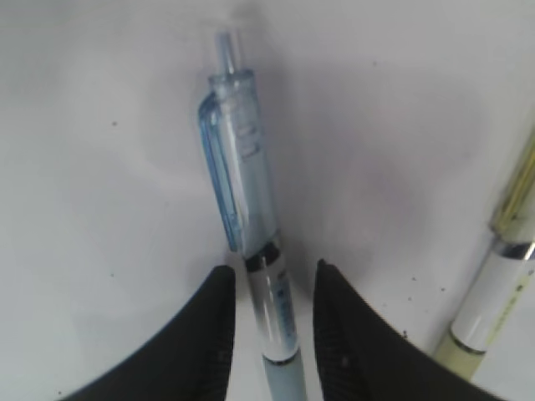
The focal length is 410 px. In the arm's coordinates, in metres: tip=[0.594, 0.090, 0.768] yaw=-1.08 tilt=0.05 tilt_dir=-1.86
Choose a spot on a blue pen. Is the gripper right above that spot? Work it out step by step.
Blue pen: at (252, 251)
Going straight down, the gripper lands at: (275, 294)
Gap right in the image ≈ -0.007 m
Gap up in the image ≈ 0.016 m
Image right, in the arm's axes = (cos(yaw), sin(yaw)) = (cos(-1.08), sin(-1.08)) = (0.471, -0.882)
Image up, in the arm's axes = (-sin(yaw), cos(yaw)) = (0.882, 0.471)
Move = gap right × image right + gap up × image up = -0.007 × (0.471, -0.882) + 0.016 × (0.882, 0.471) = (0.011, 0.014) m
New position = tip + move = (0.594, 0.090) + (0.011, 0.014) = (0.605, 0.104) m
Length of the move = √(0.011² + 0.014²) = 0.018 m
Lined up (within 0.02 m)? 0.018 < 0.02, so yes
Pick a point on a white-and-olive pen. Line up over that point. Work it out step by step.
White-and-olive pen: at (501, 276)
Going straight down, the gripper lands at: (275, 294)
Gap right in the image ≈ 0.063 m
Gap up in the image ≈ 0.007 m
Image right, in the arm's axes = (cos(yaw), sin(yaw)) = (cos(-1.08), sin(-1.08)) = (0.471, -0.882)
Image up, in the arm's axes = (-sin(yaw), cos(yaw)) = (0.882, 0.471)
Move = gap right × image right + gap up × image up = 0.063 × (0.471, -0.882) + 0.007 × (0.882, 0.471) = (0.036, -0.052) m
New position = tip + move = (0.594, 0.090) + (0.036, -0.052) = (0.630, 0.038) m
Length of the move = √(0.036² + (-0.052)²) = 0.063 m
Lined up before moving (within 0.02 m)? 0.063 ≥ 0.02, so no
